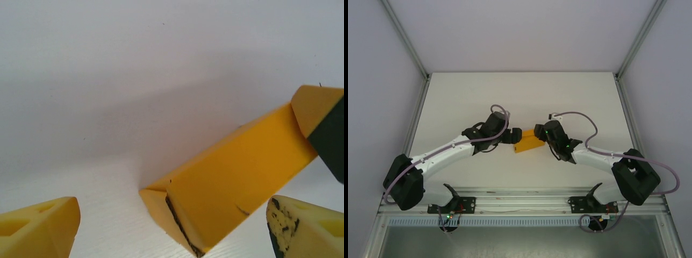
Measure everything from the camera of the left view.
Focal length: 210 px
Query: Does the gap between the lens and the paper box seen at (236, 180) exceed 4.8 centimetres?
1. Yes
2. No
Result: 1
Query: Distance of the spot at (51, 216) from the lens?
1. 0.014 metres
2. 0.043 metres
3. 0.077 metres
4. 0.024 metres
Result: 3
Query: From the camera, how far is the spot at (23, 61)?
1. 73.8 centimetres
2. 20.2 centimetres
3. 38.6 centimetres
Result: 2
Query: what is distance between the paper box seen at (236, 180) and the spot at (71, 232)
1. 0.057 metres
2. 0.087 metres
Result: 2
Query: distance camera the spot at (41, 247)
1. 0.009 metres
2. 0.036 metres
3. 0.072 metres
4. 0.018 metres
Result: 3
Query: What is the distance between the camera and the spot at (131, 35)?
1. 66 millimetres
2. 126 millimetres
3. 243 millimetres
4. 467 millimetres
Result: 3
